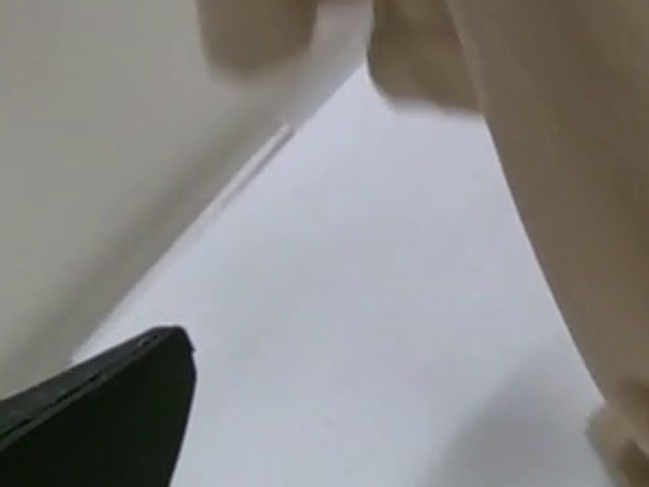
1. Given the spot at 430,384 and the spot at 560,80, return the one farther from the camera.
The spot at 430,384.
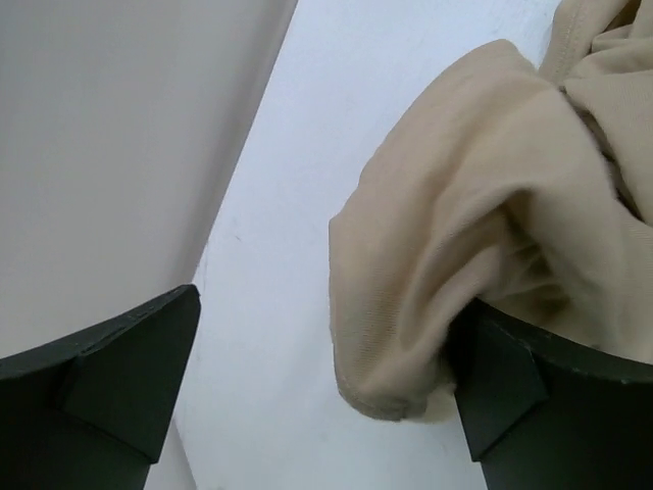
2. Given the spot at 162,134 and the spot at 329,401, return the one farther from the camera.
The spot at 162,134.
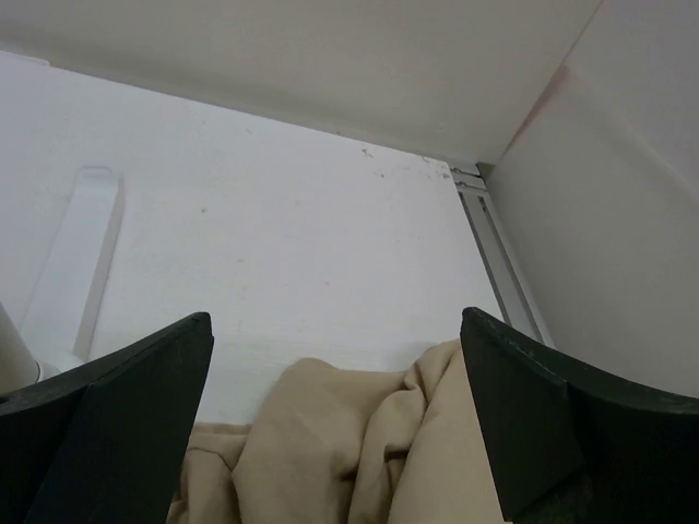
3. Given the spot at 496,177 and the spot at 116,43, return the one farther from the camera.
The spot at 496,177.
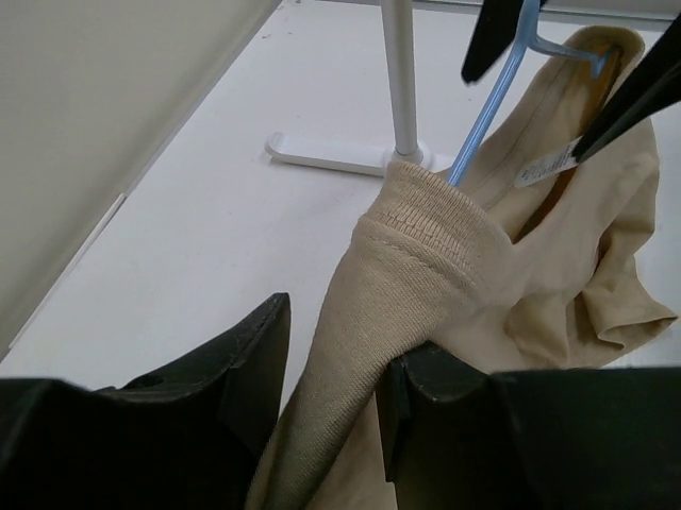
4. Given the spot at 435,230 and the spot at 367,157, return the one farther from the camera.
The spot at 367,157.
